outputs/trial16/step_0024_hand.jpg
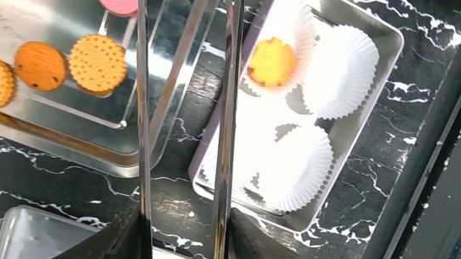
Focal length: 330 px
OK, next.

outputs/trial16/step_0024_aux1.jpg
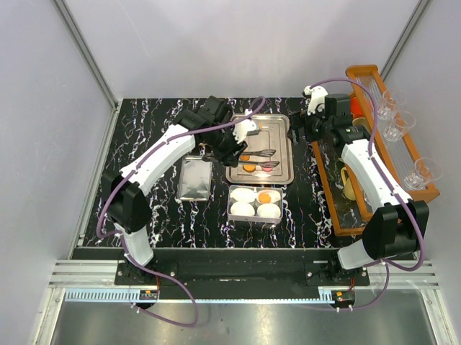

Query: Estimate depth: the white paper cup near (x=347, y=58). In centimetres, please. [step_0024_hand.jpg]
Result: 29.3 cm
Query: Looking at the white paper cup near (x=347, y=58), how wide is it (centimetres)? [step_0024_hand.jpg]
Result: 5.8 cm
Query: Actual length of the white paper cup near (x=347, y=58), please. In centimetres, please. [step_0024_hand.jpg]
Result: 8.1 cm
